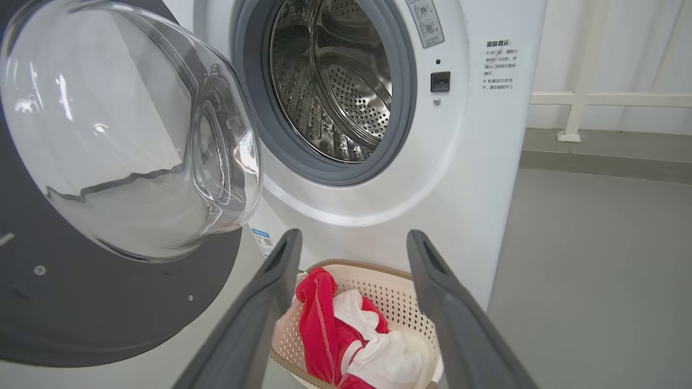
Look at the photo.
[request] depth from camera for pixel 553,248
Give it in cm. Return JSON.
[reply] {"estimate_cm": 70}
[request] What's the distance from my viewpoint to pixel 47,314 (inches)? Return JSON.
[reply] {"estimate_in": 7}
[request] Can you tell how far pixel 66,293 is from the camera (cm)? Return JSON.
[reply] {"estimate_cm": 20}
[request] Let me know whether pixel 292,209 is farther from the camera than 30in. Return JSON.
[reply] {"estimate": false}
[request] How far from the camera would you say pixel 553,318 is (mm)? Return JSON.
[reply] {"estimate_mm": 547}
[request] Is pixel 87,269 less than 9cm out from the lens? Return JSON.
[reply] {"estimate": false}
